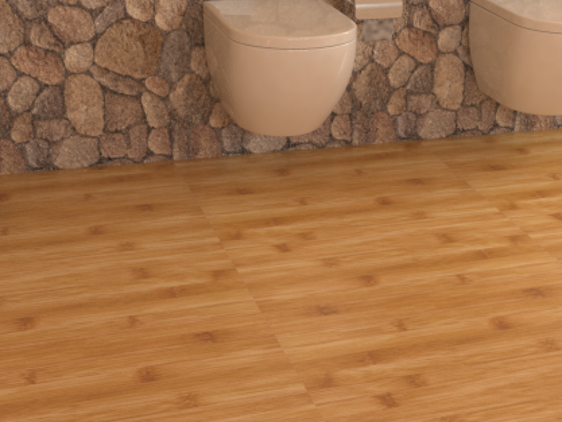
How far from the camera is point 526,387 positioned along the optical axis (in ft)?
8.27

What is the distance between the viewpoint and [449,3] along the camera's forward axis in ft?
12.8

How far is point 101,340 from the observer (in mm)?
2753

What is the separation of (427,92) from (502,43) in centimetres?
38

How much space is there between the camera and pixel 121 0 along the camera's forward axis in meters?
3.64

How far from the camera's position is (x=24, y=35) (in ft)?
11.8

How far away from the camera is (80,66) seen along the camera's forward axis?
367 centimetres

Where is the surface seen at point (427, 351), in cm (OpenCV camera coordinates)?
(33, 32, 268)

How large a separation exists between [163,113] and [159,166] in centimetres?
17

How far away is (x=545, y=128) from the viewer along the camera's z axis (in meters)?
4.17

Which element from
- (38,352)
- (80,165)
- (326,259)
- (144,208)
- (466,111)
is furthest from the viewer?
(466,111)

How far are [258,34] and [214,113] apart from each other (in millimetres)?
578

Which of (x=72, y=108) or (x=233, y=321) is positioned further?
(x=72, y=108)

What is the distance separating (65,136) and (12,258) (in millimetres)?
657

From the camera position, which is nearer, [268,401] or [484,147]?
[268,401]

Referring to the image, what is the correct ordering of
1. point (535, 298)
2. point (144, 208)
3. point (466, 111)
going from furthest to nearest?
point (466, 111) > point (144, 208) > point (535, 298)

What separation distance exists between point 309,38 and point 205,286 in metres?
0.76

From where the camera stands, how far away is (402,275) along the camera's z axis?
3060mm

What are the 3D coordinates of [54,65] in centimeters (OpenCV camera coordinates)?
(-66, -43, 365)

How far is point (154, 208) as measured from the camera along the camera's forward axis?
11.5 feet

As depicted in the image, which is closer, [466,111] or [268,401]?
[268,401]

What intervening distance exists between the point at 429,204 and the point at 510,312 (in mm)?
729

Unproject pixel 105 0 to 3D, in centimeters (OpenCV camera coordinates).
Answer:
(-51, -61, 362)
